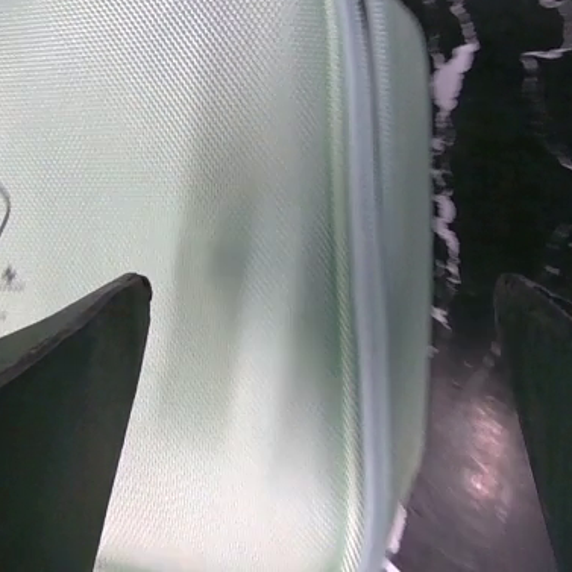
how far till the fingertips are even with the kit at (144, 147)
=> Roughly 4 cm ahead of the tips.
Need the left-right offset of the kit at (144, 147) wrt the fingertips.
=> From here, 5 cm left.
